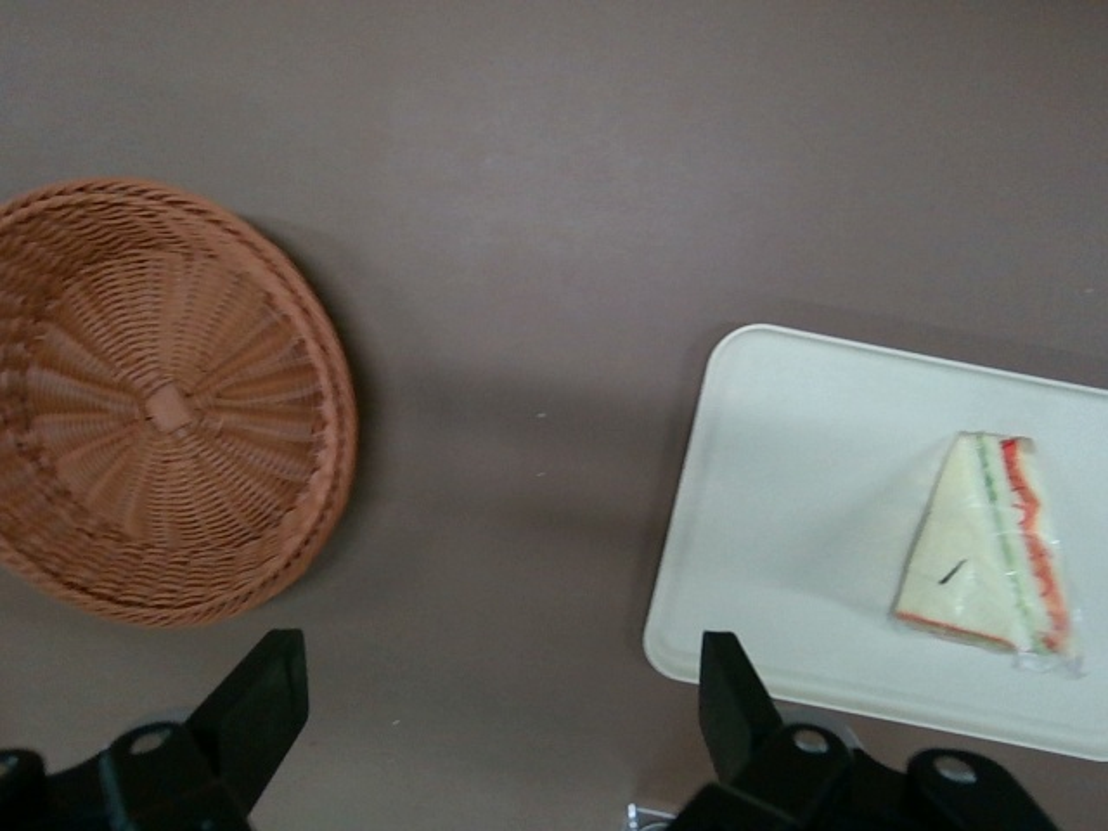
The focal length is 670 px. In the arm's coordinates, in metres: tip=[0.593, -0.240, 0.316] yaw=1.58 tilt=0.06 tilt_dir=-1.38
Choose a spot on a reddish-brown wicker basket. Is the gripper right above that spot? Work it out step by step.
Reddish-brown wicker basket: at (158, 399)
Where the gripper would land: (567, 420)
Error right in the picture ≈ -0.286 m
Error up in the picture ≈ 0.020 m
Picture right, in the arm's axes = (cos(yaw), sin(yaw)) = (cos(1.58), sin(1.58)) = (-0.009, 1.000)
Picture up, in the arm's axes = (-sin(yaw), cos(yaw)) = (-1.000, -0.009)
Move = error right × picture right + error up × picture up = -0.286 × (-0.009, 1.000) + 0.020 × (-1.000, -0.009) = (-0.017, -0.286) m
Target = tip + move = (0.593, -0.240) + (-0.017, -0.286) = (0.576, -0.526) m
Length of the move = √((-0.017)² + (-0.286)²) = 0.287 m
Lined up (within 0.02 m)? 0.287 ≥ 0.02, so no
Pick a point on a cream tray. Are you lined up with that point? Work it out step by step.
Cream tray: at (814, 470)
Where the gripper would land: (567, 420)
Error right in the picture ≈ 0.172 m
Error up in the picture ≈ -0.036 m
Picture right, in the arm's axes = (cos(yaw), sin(yaw)) = (cos(1.58), sin(1.58)) = (-0.009, 1.000)
Picture up, in the arm's axes = (-sin(yaw), cos(yaw)) = (-1.000, -0.009)
Move = error right × picture right + error up × picture up = 0.172 × (-0.009, 1.000) + (-0.036) × (-1.000, -0.009) = (0.034, 0.172) m
Target = tip + move = (0.593, -0.240) + (0.034, 0.172) = (0.627, -0.068) m
Length of the move = √(0.034² + 0.172²) = 0.175 m
Lined up (within 0.02 m)? 0.175 ≥ 0.02, so no
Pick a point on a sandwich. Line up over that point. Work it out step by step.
Sandwich: at (987, 546)
Where the gripper would land: (567, 420)
Error right in the picture ≈ 0.265 m
Error up in the picture ≈ -0.071 m
Picture right, in the arm's axes = (cos(yaw), sin(yaw)) = (cos(1.58), sin(1.58)) = (-0.009, 1.000)
Picture up, in the arm's axes = (-sin(yaw), cos(yaw)) = (-1.000, -0.009)
Move = error right × picture right + error up × picture up = 0.265 × (-0.009, 1.000) + (-0.071) × (-1.000, -0.009) = (0.069, 0.266) m
Target = tip + move = (0.593, -0.240) + (0.069, 0.266) = (0.662, 0.026) m
Length of the move = √(0.069² + 0.266²) = 0.275 m
Lined up before moving (within 0.02 m)? 0.275 ≥ 0.02, so no
